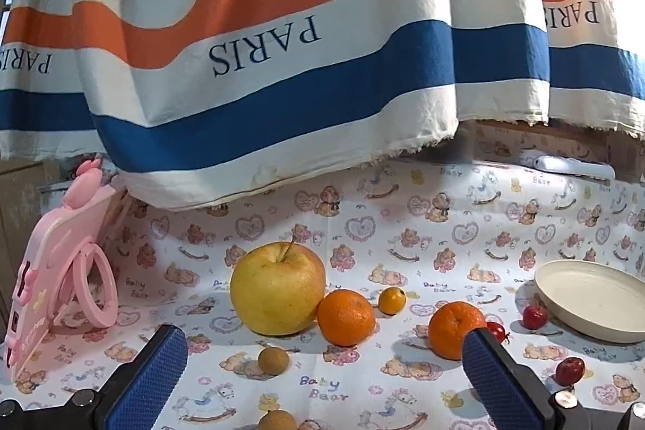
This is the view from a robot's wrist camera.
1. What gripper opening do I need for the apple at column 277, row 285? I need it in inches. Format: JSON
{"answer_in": 3.3}
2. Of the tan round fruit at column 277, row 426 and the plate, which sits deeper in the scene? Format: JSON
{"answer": "plate"}
